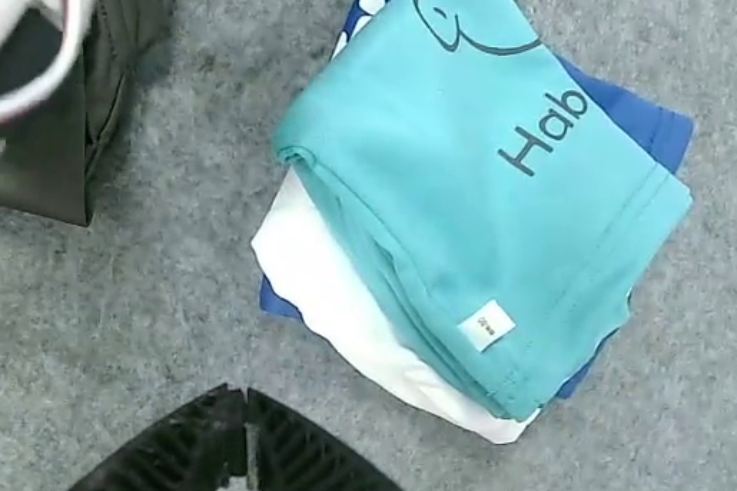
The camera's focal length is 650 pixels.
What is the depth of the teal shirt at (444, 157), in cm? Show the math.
Actual span ≈ 16.2 cm
Endpoints: (344, 48), (607, 334)
Span in the image = √((607 − 344)² + (334 − 48)²) = 389 px
Distance = focal length × actual span / span in the image = 650 × 16.2 / 389 = 27.1 cm
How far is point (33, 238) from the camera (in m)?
0.27
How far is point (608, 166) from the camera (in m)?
0.27
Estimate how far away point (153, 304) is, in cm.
28.1
